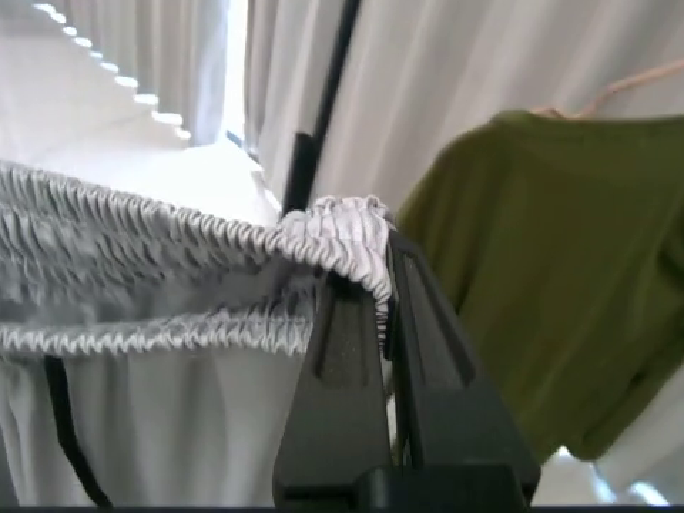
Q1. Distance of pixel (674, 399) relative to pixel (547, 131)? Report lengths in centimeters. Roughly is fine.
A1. Around 99 centimeters.

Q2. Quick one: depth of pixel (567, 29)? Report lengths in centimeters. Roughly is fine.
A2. Around 99 centimeters.

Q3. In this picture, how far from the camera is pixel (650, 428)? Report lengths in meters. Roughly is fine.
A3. Around 1.10 meters.

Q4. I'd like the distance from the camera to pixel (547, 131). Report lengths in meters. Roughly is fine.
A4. Around 0.38 meters.

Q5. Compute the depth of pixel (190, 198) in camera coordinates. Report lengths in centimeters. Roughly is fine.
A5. Around 171 centimeters.

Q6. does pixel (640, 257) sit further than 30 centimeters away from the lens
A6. Yes.

